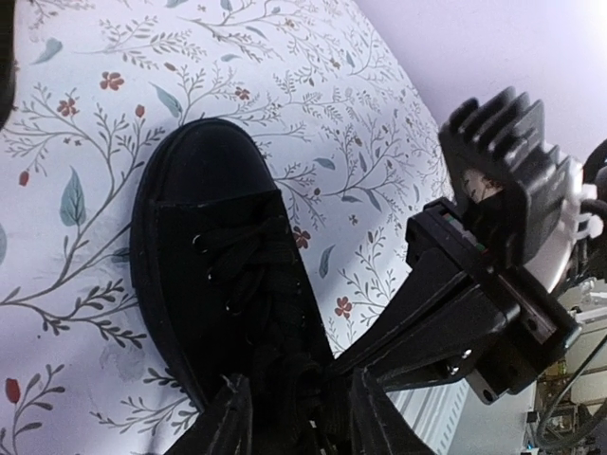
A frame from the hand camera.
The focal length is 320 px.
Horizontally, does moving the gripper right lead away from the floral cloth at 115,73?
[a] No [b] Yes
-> b
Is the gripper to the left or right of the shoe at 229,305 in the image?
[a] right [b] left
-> a
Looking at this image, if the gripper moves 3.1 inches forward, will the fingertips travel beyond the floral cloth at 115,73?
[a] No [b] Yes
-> a
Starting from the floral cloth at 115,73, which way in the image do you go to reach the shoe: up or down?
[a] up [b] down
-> b
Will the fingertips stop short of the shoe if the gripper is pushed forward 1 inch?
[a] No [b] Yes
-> b
